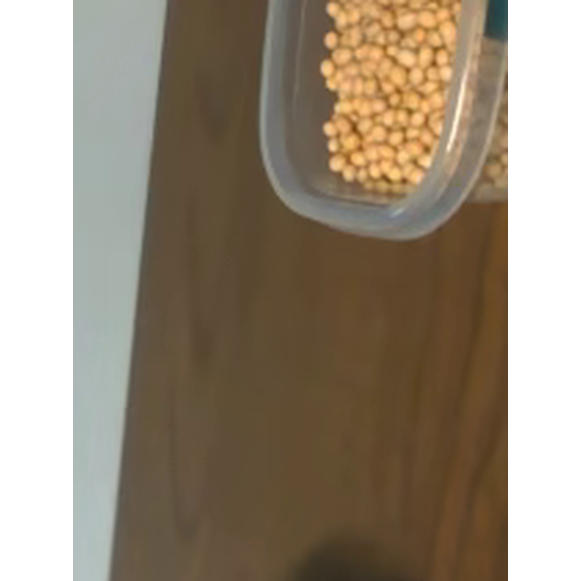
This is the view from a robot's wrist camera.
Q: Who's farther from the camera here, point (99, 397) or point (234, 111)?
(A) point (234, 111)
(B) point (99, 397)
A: B
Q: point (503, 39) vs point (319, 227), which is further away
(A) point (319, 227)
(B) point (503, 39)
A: A
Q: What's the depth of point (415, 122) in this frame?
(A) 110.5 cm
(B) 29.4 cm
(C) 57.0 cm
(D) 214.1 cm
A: B
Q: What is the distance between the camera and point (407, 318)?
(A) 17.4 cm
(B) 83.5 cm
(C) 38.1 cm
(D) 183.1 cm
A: C
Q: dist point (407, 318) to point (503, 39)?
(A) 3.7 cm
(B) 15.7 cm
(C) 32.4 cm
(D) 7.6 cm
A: B
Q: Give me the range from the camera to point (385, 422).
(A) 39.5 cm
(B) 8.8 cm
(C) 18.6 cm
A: A
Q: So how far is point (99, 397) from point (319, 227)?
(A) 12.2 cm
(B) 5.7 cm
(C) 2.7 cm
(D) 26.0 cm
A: D
